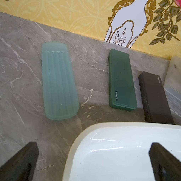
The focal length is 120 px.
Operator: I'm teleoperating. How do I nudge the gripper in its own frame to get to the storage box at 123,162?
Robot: Shift 6.4 centimetres right, 16.1 centimetres down and 8.5 centimetres forward.
